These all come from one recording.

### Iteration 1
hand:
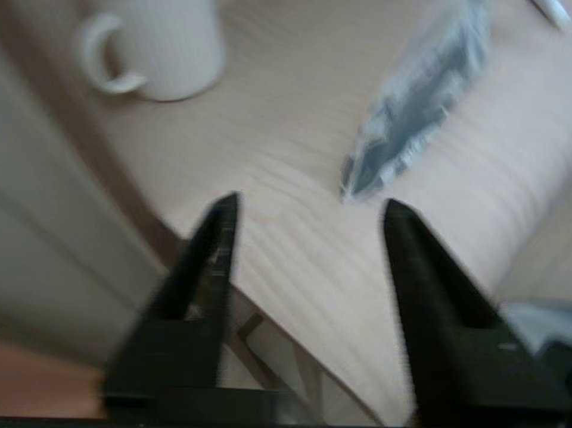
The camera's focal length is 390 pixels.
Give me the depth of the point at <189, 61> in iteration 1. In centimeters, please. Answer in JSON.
{"value_cm": 31.1}

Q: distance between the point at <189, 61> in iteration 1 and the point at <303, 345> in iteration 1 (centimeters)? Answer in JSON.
{"value_cm": 23.6}


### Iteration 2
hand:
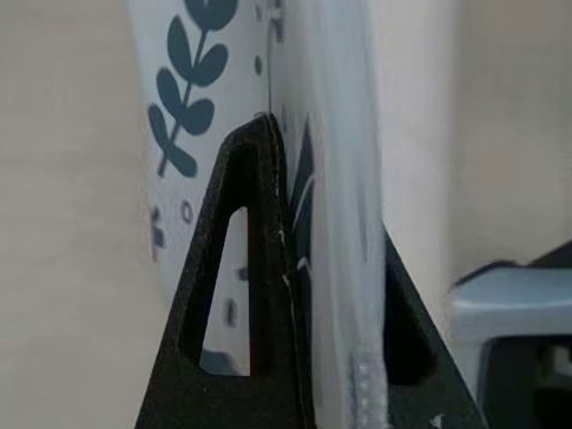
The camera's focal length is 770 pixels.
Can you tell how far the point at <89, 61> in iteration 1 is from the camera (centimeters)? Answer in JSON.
{"value_cm": 27.3}

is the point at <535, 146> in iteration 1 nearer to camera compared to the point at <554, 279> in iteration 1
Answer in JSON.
{"value": true}

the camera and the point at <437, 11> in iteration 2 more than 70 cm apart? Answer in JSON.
{"value": false}

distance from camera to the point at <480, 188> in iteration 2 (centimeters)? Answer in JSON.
{"value_cm": 120.5}

